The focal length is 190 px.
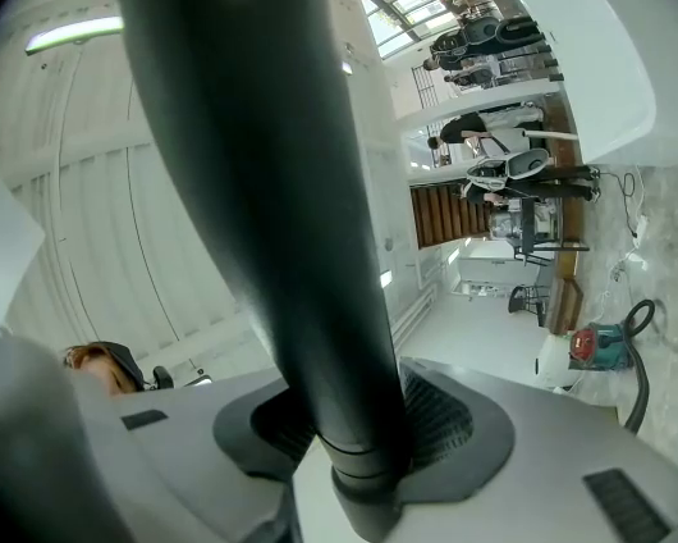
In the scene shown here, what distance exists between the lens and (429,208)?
143.55 inches

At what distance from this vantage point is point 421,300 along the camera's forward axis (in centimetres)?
355.4

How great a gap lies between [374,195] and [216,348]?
289.4 cm

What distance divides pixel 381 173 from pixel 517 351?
3612mm

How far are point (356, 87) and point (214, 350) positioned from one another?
4.102 m

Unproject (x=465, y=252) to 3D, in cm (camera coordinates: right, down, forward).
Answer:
(415.4, -59.8, 559.7)

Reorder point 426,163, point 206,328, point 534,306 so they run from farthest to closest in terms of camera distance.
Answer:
point 426,163
point 534,306
point 206,328

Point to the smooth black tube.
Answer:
(270, 188)

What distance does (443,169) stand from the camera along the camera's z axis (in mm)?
2735

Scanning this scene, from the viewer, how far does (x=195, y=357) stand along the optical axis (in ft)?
4.768

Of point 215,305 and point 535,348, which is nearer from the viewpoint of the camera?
point 215,305

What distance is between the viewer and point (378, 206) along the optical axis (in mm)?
3036

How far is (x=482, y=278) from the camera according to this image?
4.251 metres

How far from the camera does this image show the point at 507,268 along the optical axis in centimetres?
358.2

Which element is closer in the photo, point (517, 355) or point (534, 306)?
point (517, 355)

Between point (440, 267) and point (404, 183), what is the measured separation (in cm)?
239.2

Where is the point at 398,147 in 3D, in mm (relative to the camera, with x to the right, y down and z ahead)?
(997, -2161, 2910)

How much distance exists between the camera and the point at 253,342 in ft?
5.981
